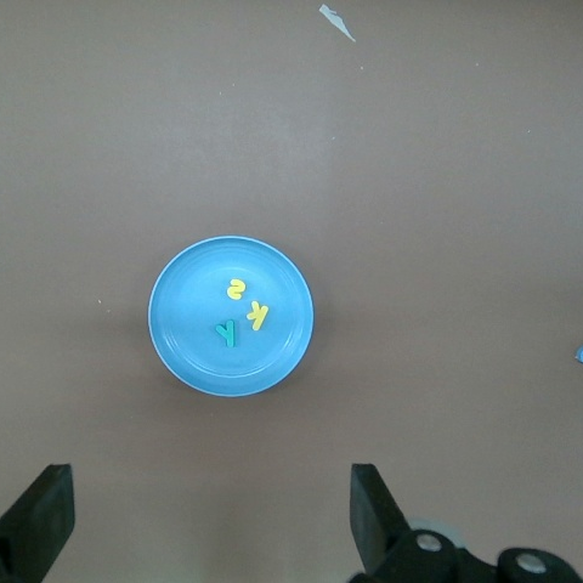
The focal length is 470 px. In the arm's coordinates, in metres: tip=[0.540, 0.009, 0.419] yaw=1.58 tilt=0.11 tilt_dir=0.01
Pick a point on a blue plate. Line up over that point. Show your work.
Blue plate: at (230, 312)
Spot straight below the gripper: (234, 279)
Error right in the image ≈ -0.006 m
Error up in the image ≈ -0.042 m
Image right, in the arm's axes = (cos(yaw), sin(yaw)) = (cos(1.58), sin(1.58)) = (-0.009, 1.000)
Image up, in the arm's axes = (-sin(yaw), cos(yaw)) = (-1.000, -0.009)
Move = error right · image right + error up · image up = -0.006 · (-0.009, 1.000) + (-0.042) · (-1.000, -0.009) = (0.042, -0.006) m
New position = tip + move = (0.540, 0.009) + (0.042, -0.006) = (0.582, 0.003) m
Distance to move = √(0.042² + (-0.006)²) = 0.042 m
Lined up before moving (within 0.02 m)? 0.042 ≥ 0.02, so no
